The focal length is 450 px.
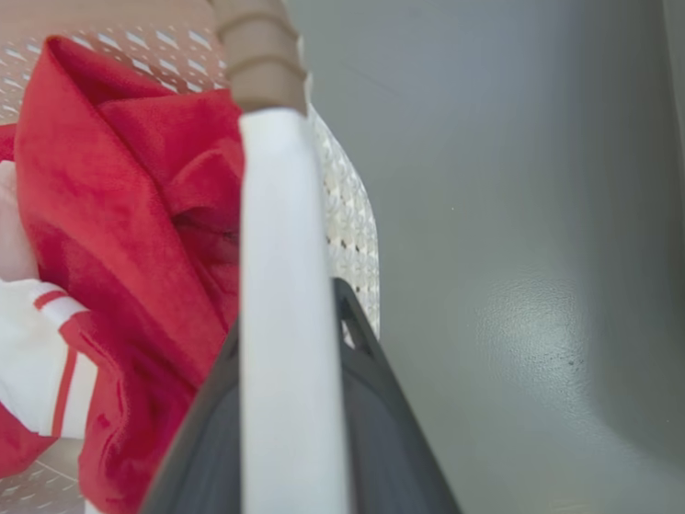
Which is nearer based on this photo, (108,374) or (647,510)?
(108,374)

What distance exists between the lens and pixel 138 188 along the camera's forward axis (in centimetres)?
13.0

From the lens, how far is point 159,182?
139 mm

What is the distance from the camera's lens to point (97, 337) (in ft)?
0.41

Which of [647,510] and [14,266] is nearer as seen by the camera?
[14,266]

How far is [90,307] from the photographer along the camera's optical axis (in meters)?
0.14

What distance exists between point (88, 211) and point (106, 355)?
0.04 metres

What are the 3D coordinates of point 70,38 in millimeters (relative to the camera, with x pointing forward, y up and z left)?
(142, 76, 94)

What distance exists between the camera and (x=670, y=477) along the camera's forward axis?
0.20 meters

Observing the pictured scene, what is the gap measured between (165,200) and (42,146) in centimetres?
4.5

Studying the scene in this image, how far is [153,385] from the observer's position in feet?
0.42

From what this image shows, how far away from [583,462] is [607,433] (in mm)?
16

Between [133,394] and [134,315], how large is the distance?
24 mm

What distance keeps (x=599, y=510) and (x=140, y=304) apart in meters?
0.21

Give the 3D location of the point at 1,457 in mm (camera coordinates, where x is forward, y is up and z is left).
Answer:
(184, -93, 156)

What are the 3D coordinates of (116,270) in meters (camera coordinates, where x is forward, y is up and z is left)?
(0.126, -0.004, 0.067)

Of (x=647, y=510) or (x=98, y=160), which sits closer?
(x=98, y=160)

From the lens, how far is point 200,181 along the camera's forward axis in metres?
0.14

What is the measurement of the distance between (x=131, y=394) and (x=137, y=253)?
0.04 m

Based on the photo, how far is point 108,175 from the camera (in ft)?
0.43

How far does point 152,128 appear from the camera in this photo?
138 millimetres
